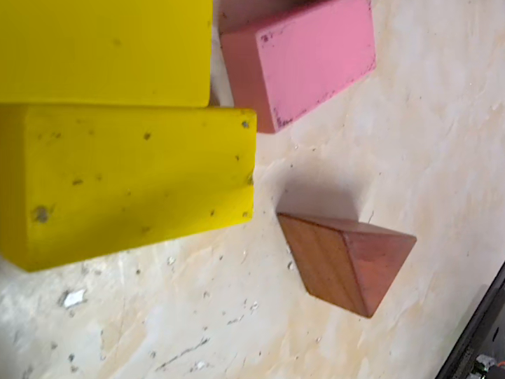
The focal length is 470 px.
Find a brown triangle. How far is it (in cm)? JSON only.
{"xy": [345, 265], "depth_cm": 16.0}
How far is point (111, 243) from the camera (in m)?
0.100
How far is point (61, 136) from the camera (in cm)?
8.9
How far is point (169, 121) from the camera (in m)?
0.108
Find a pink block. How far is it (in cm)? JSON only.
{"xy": [301, 58], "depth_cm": 14.2}
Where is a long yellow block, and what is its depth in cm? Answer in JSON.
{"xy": [33, 1], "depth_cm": 8.2}
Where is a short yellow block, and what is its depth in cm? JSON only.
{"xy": [129, 183], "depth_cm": 10.2}
